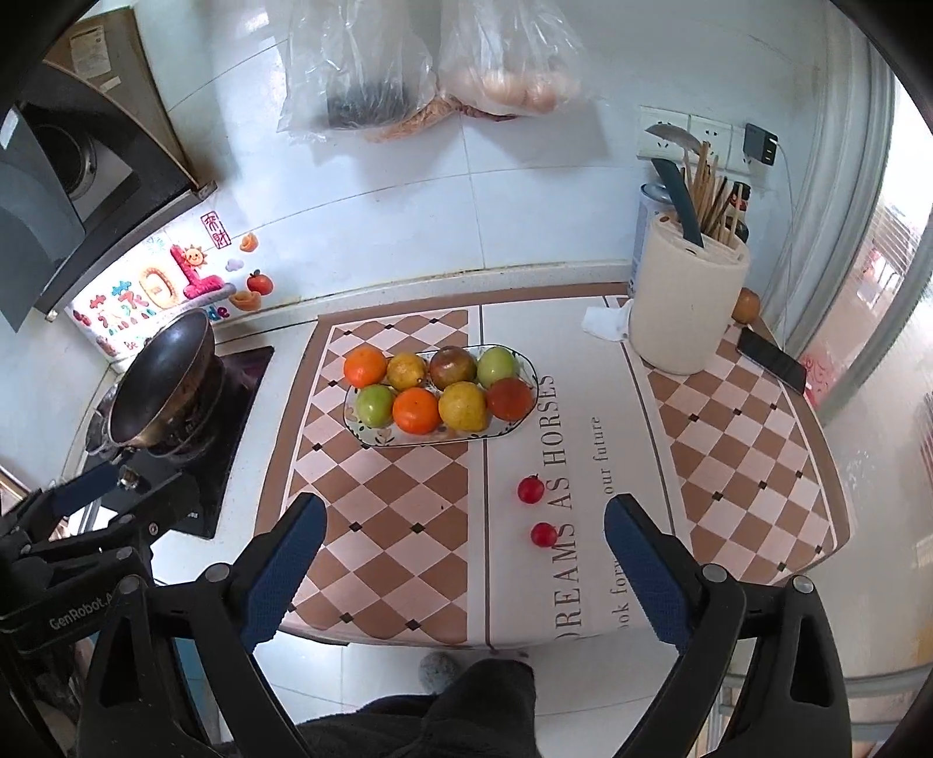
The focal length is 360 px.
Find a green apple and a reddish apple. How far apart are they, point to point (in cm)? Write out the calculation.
Green apple: pixel (497, 364), depth ≈ 47.3 cm
Reddish apple: pixel (257, 283), depth ≈ 62.0 cm
Gap in the image plane ≈ 50.0 cm
Depth gap = 62.0 - 47.3 = 14.7 cm
Straight-line distance = √(gap in the image plane² + depth gap²) = √(50.0² + 14.7²) = 52.1 cm
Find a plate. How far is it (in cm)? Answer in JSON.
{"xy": [374, 438], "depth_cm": 48.2}
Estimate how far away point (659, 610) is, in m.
0.067
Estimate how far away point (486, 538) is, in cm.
39.8
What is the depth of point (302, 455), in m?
0.505
